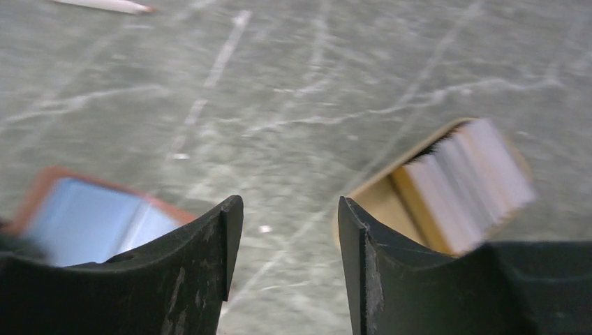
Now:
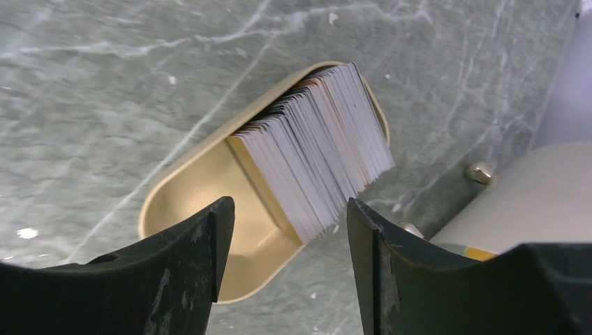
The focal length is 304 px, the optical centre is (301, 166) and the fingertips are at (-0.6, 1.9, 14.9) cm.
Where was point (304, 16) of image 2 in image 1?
[444, 92]
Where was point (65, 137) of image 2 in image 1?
[291, 171]
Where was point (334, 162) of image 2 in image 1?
[478, 190]
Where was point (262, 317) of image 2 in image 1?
out of view
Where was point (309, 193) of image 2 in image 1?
[458, 212]
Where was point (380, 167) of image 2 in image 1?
[520, 196]
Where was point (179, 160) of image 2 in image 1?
[356, 188]
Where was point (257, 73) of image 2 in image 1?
[409, 133]
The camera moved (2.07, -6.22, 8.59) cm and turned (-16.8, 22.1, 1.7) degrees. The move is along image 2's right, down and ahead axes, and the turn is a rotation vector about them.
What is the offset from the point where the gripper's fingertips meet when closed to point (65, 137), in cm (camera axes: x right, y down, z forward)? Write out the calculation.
Match in image 1: (291, 171)
Lens distortion: small
Without the rotation = (291, 171) rotated by (16.8, -22.1, -1.7) degrees = (160, 77)
Disparity in x = 160 − 65 = 95 px
Pixels from centre = 160 − 301 = -141 px
Depth = (focal length × move right − pixels from centre × move ahead) / disparity = (304 × 2.07 − (-141) × 8.59) / 95 = (629.28 − (-1211.19)) / 95 = 1840.47 / 95 = 19.4 cm
Right of the camera = (x − centre x) × depth / focal length = (65 − 301) × 19.4 / 304 = -15.1 cm
Down from the camera = (y − centre y) × depth / focal length = (137 − 166) × 19.4 / 304 = -1.9 cm
Offset = (right, down, depth) − fingertips = (-15.1, -1.9, 19.4) − (-0.6, 1.9, 14.9) = (-14.5, -3.8, 4.5) cm
Between the fingers? no
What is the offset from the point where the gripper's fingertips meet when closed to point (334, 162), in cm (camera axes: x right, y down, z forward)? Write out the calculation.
Match in image 1: (478, 190)
Lens distortion: small
Without the rotation = (478, 190) rotated by (16.8, -22.1, -1.7) degrees = (345, 98)
Disparity in y = 98 − 162 = -64 px
Pixels from centre = 98 − 166 = -68 px
Depth = (focal length × move down − pixels from centre × move ahead) / disparity = (304 × (-6.22) − (-68) × 8.59) / (-64) = (-1890.88 − (-584.12)) / (-64) = -1306.76 / (-64) = 20.4 cm
Right of the camera = (x − centre x) × depth / focal length = (334 − 301) × 20.4 / 304 = 2.2 cm
Down from the camera = (y − centre y) × depth / focal length = (162 − 166) × 20.4 / 304 = -0.3 cm
Offset = (right, down, depth) − fingertips = (2.2, -0.3, 20.4) − (-0.6, 1.9, 14.9) = (2.8, -2.2, 5.5) cm
Between the fingers? no
